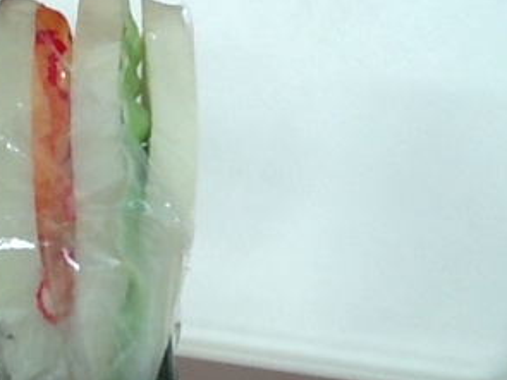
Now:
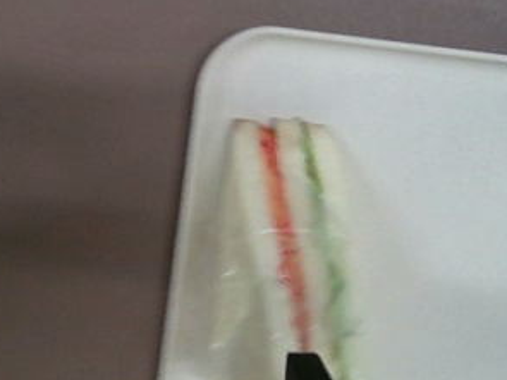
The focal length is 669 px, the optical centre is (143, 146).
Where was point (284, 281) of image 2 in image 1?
[42, 115]
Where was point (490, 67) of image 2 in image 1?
out of view
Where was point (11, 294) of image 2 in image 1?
out of view
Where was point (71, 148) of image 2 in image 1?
out of view
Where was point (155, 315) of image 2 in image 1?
out of view
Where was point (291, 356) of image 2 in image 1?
on the gripper
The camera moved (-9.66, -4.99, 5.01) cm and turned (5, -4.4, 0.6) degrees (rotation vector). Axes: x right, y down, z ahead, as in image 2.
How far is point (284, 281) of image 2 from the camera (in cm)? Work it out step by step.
In image 1: (42, 115)
Lens distortion: small
Without the rotation = (42, 115) rotated by (-5, 4.4, -0.6) degrees = (94, 174)
Disparity in x = 94 - 284 = -190 px
Pixels from centre = 94 - 143 = -49 px
Depth = (focal length · move right - pixels from centre · move ahead) / disparity = (669 · (-9.66) - (-49) · 5.01) / (-190) = (-6462.54 - (-245.49)) / (-190) = -6217.05 / (-190) = 32.7 cm
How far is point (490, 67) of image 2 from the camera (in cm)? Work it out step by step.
In image 1: out of view, so can't triangulate
Depth by eye ≈ 31.8 cm
